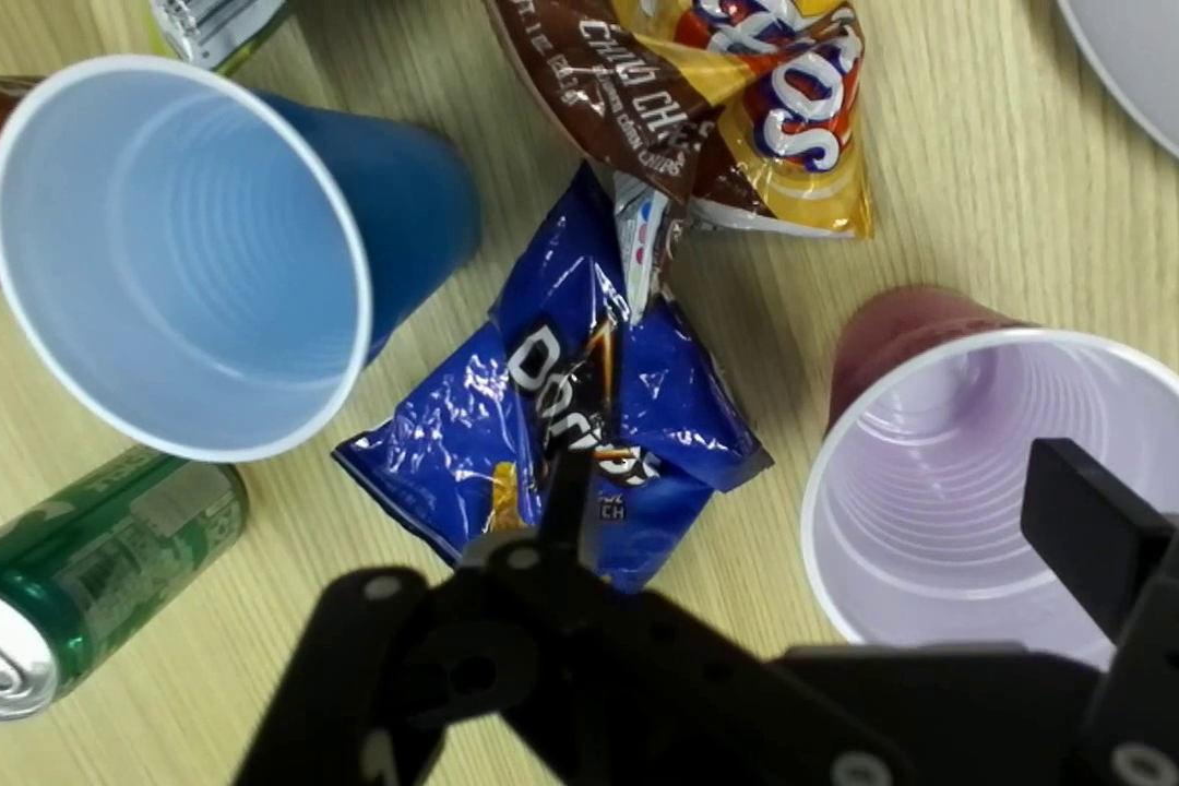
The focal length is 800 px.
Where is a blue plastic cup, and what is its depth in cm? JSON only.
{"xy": [230, 227], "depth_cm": 23.2}
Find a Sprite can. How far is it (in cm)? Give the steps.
Position in the image: (70, 576)
Opposite edges: (38, 506), (129, 638)
Size in pixels = √((129 − 38)² + (638 − 506)²) = 160 px
True size ≈ 5.3 cm
Depth = focal length × true size / size in pixels = 800 × 5.3 / 160 = 26.5 cm
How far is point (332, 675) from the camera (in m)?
0.092
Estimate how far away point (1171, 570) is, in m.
0.108
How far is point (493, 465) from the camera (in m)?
0.268
